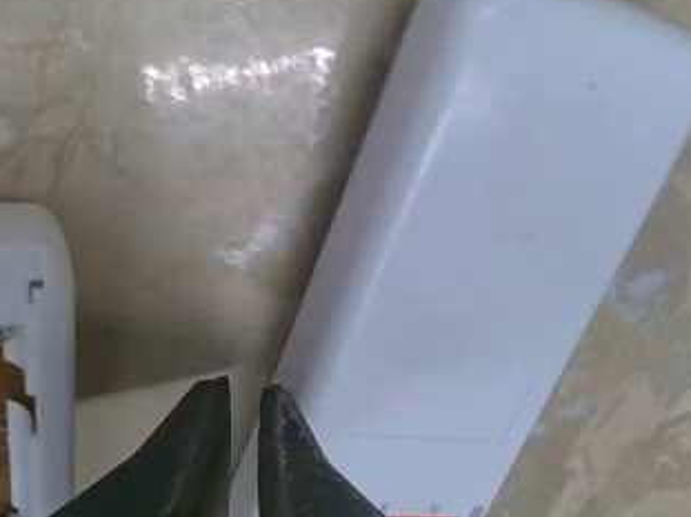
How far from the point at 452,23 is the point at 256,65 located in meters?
0.031

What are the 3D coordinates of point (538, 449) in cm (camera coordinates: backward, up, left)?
(-20.6, -4.5, -4.5)

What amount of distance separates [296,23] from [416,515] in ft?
0.323

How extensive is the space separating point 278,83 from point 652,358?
118mm

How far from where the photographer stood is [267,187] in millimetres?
146

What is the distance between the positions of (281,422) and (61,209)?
0.048m

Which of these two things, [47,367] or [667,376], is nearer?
[47,367]

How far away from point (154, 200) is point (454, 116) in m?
0.049

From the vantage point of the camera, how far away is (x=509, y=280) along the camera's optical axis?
0.493ft

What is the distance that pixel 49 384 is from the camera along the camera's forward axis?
0.405 feet

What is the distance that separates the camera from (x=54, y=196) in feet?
0.433

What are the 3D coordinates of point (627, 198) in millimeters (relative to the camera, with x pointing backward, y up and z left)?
(-150, 10, -48)

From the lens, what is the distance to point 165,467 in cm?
10.2

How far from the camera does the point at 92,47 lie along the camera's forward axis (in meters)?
0.123

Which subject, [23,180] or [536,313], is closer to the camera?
[23,180]

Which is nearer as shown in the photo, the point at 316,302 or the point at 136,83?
the point at 136,83

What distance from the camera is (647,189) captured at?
0.150 meters

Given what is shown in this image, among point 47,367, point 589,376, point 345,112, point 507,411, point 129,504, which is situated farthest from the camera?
point 589,376

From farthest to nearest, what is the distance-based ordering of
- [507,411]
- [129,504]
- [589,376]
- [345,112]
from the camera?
1. [589,376]
2. [507,411]
3. [345,112]
4. [129,504]

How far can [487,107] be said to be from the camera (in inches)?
5.20

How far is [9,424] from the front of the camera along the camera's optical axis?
131 mm

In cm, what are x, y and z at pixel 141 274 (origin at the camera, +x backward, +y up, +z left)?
(-14.4, -0.3, 3.5)

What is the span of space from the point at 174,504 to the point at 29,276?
1.68 inches
